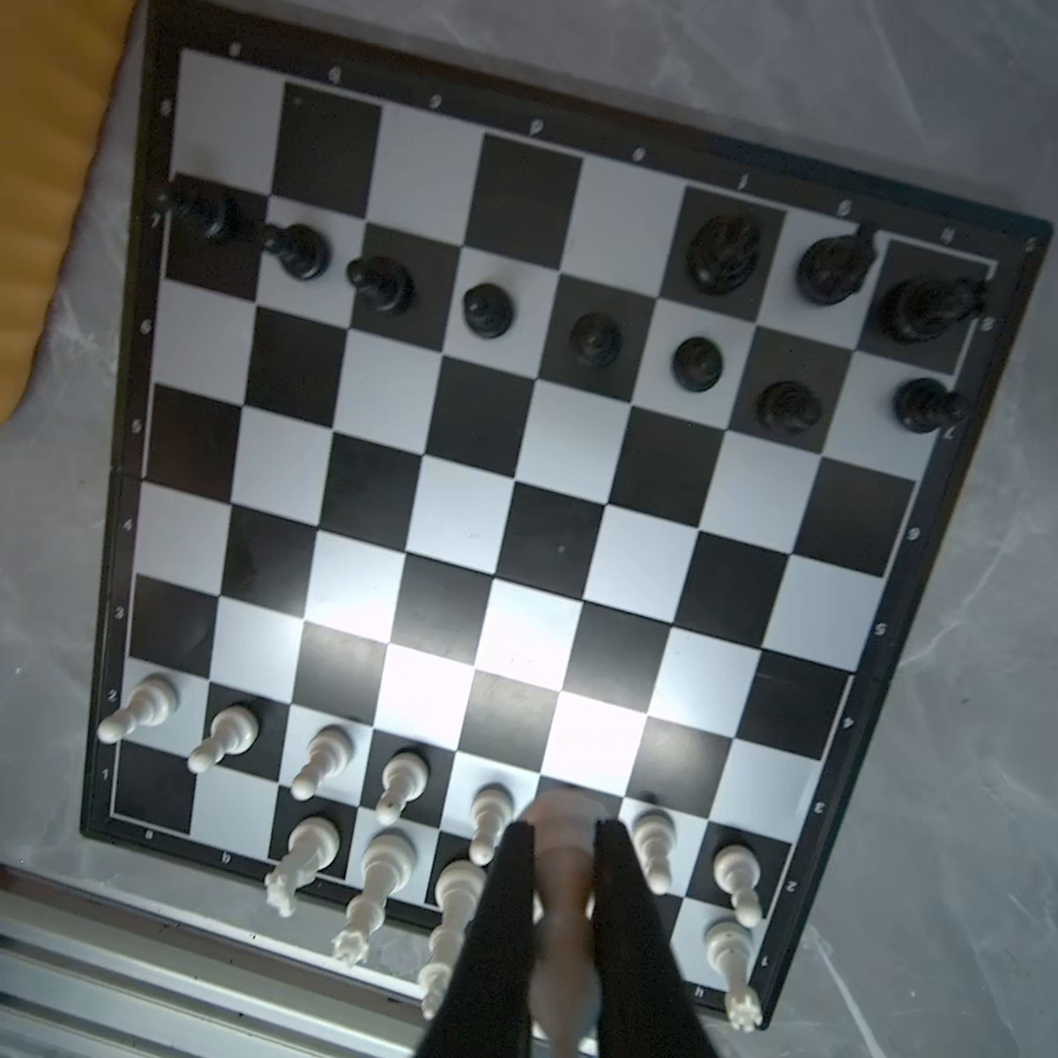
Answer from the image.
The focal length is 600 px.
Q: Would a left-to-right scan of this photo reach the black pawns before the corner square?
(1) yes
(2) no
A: (2)
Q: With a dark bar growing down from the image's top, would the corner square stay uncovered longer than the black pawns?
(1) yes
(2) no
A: (1)
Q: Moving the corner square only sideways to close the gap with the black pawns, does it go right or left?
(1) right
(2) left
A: (1)
